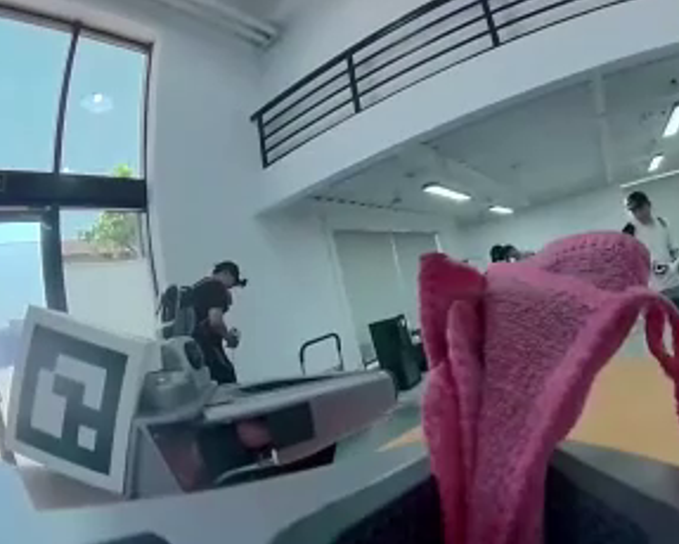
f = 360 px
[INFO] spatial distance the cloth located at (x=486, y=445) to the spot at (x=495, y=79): 3.0 m
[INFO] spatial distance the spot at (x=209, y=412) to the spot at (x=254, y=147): 4.2 m
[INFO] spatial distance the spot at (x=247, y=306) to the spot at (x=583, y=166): 4.5 m
